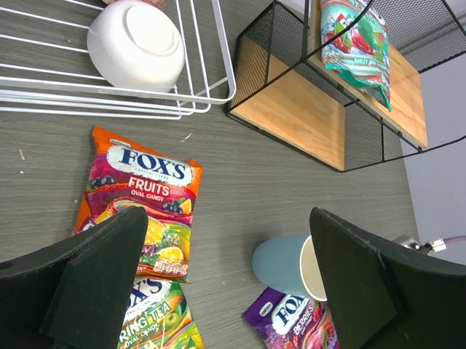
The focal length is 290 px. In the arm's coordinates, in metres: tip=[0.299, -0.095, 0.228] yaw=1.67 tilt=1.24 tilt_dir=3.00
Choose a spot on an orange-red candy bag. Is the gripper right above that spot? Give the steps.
Orange-red candy bag: at (132, 174)
Going straight down, the gripper lands at: (119, 236)
Offset right in the picture ≈ -0.003 m
Offset up in the picture ≈ 0.063 m
Picture right, in the arm's axes = (cos(yaw), sin(yaw)) = (cos(1.67), sin(1.67)) = (-0.099, 0.995)
Picture up, in the arm's axes = (-sin(yaw), cos(yaw)) = (-0.995, -0.099)
Move = offset right × picture right + offset up × picture up = -0.003 × (-0.099, 0.995) + 0.063 × (-0.995, -0.099) = (-0.062, -0.009) m
Target = tip + move = (0.299, -0.095) + (-0.062, -0.009) = (0.237, -0.104) m
Length of the move = √((-0.062)² + (-0.009)²) = 0.063 m
Lined up (within 0.02 m)? 0.063 ≥ 0.02, so no
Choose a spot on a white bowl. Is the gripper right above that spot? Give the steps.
White bowl: at (135, 43)
Going straight down, the gripper lands at: (119, 236)
Offset right in the picture ≈ -0.026 m, after correcting for the viewing angle (in raw pixels, the point is right of the landing spot)
Offset up in the picture ≈ 0.187 m
Picture right, in the arm's axes = (cos(yaw), sin(yaw)) = (cos(1.67), sin(1.67)) = (-0.099, 0.995)
Picture up, in the arm's axes = (-sin(yaw), cos(yaw)) = (-0.995, -0.099)
Move = offset right × picture right + offset up × picture up = -0.026 × (-0.099, 0.995) + 0.187 × (-0.995, -0.099) = (-0.183, -0.044) m
Target = tip + move = (0.299, -0.095) + (-0.183, -0.044) = (0.116, -0.139) m
Length of the move = √((-0.183)² + (-0.044)²) = 0.188 m
Lined up (within 0.02 m)? 0.188 ≥ 0.02, so no
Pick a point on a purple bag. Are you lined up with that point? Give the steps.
Purple bag: at (288, 321)
Going straight down, the gripper lands at: (119, 236)
Offset right in the picture ≈ 0.232 m
Offset up in the picture ≈ -0.109 m
Picture right, in the arm's axes = (cos(yaw), sin(yaw)) = (cos(1.67), sin(1.67)) = (-0.099, 0.995)
Picture up, in the arm's axes = (-sin(yaw), cos(yaw)) = (-0.995, -0.099)
Move = offset right × picture right + offset up × picture up = 0.232 × (-0.099, 0.995) + (-0.109) × (-0.995, -0.099) = (0.085, 0.242) m
Target = tip + move = (0.299, -0.095) + (0.085, 0.242) = (0.384, 0.147) m
Length of the move = √(0.085² + 0.242²) = 0.256 m
Lined up (within 0.02 m)? 0.256 ≥ 0.02, so no
